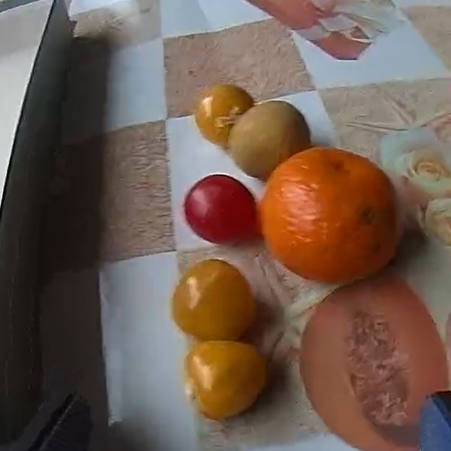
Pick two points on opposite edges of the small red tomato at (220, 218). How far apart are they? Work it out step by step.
Physical span: about 2.1 cm
Edges: (215, 174), (224, 244)
Span in pixels = sqrt((224 - 215)^2 + (244 - 174)^2) = 71 px
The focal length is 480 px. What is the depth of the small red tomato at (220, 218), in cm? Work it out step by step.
Depth = focal length * physical span / span in pixels = 480 * 2.1 / 71 = 14.2 cm
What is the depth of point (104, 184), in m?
0.171
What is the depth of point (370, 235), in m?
0.117
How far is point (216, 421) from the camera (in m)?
0.122
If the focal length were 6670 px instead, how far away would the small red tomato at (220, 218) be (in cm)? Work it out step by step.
Depth = focal length * physical span / span in pixels = 6670 * 2.1 / 71 = 197.3 cm
